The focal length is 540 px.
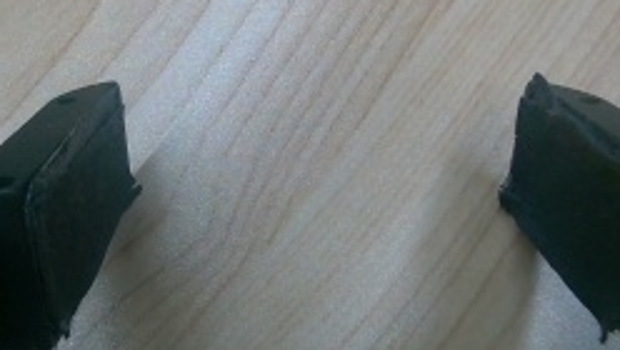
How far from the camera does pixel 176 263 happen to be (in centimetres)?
9.8

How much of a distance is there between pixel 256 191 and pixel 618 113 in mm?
61

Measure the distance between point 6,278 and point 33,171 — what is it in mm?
13

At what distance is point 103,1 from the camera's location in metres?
0.117

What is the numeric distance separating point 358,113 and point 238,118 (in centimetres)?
2.4

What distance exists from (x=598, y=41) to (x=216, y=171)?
8.7 cm

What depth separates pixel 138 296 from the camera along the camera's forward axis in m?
0.096

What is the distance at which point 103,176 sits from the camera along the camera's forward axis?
3.17 inches

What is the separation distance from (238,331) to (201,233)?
1.9cm

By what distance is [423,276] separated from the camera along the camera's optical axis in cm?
9.9

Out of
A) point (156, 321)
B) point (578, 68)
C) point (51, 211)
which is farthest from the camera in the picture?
point (578, 68)

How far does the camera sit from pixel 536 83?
9.1 cm

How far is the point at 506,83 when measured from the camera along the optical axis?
0.114m

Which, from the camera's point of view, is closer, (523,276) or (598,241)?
(598,241)

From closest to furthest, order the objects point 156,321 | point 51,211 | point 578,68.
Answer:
point 51,211 → point 156,321 → point 578,68

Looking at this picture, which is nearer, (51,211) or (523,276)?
(51,211)

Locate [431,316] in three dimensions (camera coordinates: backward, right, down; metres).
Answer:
(-0.097, 0.021, 0.024)

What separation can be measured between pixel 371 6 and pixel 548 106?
0.050 metres

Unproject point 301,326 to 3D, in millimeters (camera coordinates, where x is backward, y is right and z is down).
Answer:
(-95, -2, 26)

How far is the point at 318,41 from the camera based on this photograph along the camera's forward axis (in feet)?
0.380

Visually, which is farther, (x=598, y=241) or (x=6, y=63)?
(x=6, y=63)

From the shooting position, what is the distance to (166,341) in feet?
0.306

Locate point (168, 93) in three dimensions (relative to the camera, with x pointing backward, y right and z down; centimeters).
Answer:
(-11.0, -2.9, -1.7)
